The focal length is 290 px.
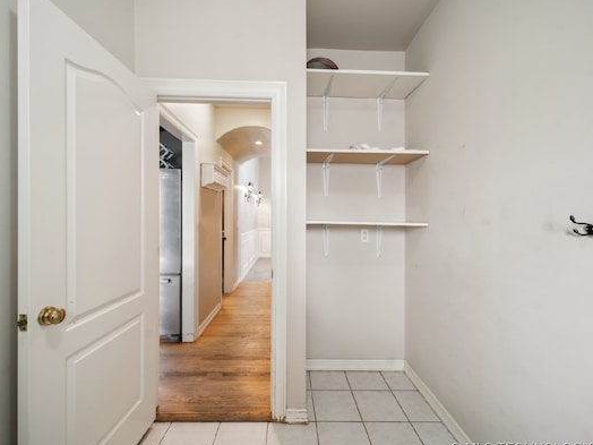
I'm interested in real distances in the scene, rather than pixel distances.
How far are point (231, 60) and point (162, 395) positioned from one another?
7.63ft

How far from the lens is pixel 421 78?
6.81ft

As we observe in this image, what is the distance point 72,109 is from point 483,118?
187 centimetres

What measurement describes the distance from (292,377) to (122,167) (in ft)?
5.10

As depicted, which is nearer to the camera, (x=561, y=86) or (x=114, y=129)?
(x=561, y=86)

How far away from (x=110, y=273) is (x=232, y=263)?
3787mm

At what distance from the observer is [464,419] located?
5.33 feet

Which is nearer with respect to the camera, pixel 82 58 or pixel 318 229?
pixel 82 58

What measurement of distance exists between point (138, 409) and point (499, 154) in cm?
229

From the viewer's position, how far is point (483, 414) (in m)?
1.47

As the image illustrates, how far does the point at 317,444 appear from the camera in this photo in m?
1.62

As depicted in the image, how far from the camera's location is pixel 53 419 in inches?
40.6

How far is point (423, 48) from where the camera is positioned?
211 cm

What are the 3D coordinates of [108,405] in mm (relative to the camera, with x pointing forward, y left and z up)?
(1312, 866, -841)

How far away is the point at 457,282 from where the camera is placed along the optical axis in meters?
1.70

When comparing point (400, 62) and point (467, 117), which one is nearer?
point (467, 117)

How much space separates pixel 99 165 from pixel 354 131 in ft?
6.16

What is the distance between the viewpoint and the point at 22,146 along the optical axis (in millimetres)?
924

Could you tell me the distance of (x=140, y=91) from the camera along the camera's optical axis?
1568mm

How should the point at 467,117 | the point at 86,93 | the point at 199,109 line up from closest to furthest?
the point at 86,93, the point at 467,117, the point at 199,109

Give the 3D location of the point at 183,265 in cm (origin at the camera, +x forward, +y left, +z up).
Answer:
(294, 116, -44)

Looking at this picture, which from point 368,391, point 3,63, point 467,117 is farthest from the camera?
point 368,391

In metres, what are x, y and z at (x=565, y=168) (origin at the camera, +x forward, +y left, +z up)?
(1.05, -0.98, 0.20)
